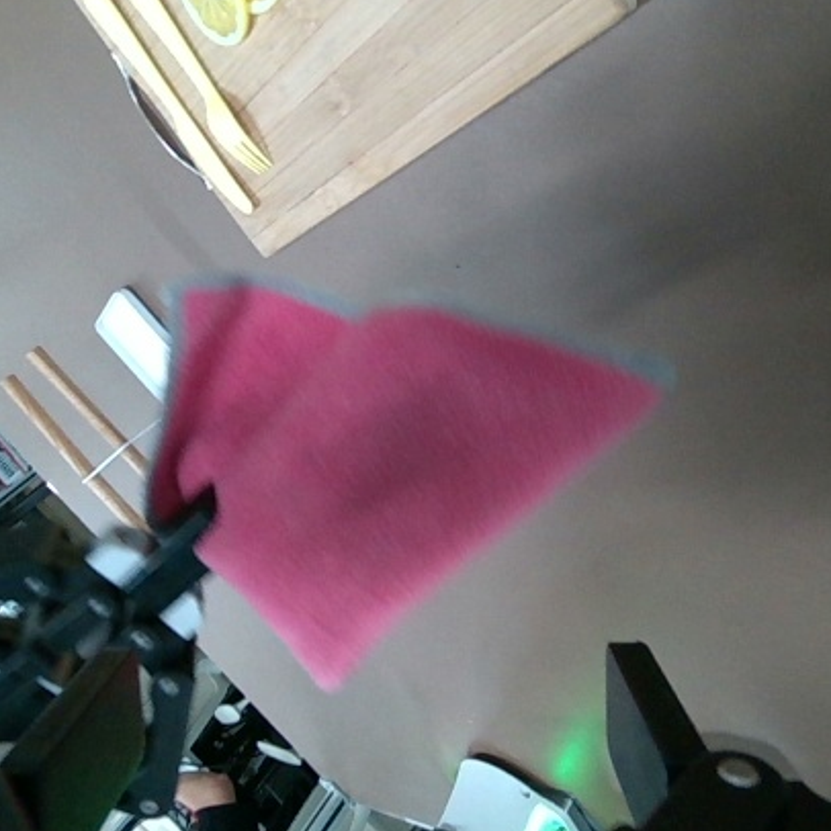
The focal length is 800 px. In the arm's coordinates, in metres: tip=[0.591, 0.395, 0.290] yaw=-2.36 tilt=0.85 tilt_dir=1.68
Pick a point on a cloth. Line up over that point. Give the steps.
Cloth: at (371, 447)
Going straight down, the gripper lands at: (783, 129)
Error right in the image ≈ -0.066 m
Error up in the image ≈ -0.051 m
Image right, in the arm's axes = (cos(yaw), sin(yaw)) = (cos(-2.36), sin(-2.36)) = (-0.710, -0.704)
Image up, in the arm's axes = (-sin(yaw), cos(yaw)) = (0.704, -0.710)
Move = error right * image right + error up * image up = -0.066 * (-0.710, -0.704) + (-0.051) * (0.704, -0.710) = (0.011, 0.083) m
Goal = tip + move = (0.591, 0.395) + (0.011, 0.083) = (0.602, 0.478) m
Distance to move = sqrt(0.011^2 + 0.083^2) = 0.084 m
Lined up to begin with (within 0.02 m)? 0.084 >= 0.02, so no
